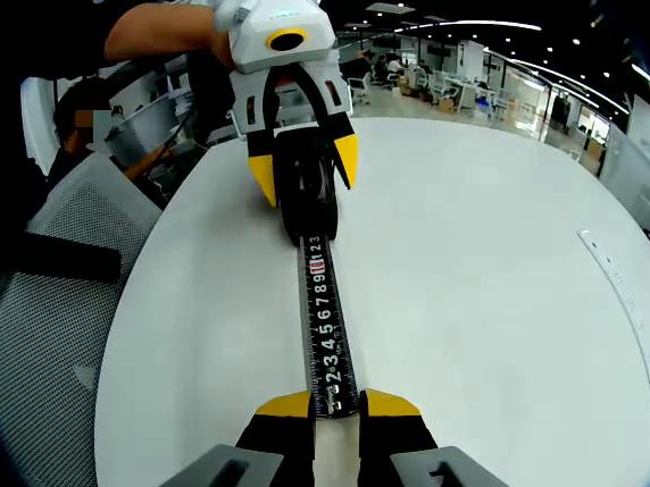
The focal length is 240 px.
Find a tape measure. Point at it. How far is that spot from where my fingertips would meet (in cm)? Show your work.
Where the fingertips would meet: at (345, 382), depth ≈ 12.5 cm
Tape measure: at (333, 387), depth ≈ 11.7 cm
Ahead = object depth - fingertip depth = 11.7 - 12.5 = -0.8 cm
Right of the fingertips ≈ -0.7 cm
Down from the fingertips ≈ -0.1 cm
Straight-line distance = sqrt(ahead^2 + right^2 + down^2) = sqrt((-0.8)^2 + (-0.7)^2 + (-0.1)^2) = 1.1 cm
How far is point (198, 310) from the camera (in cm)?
17.9
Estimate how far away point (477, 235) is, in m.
0.212
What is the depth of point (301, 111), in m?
1.016
